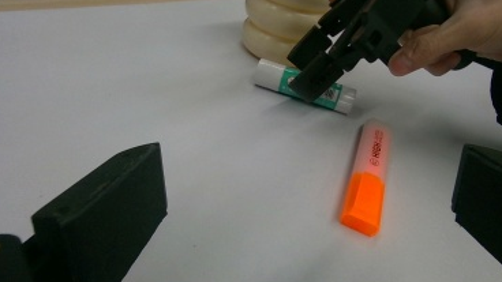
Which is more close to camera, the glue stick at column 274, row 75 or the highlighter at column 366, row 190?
The highlighter.

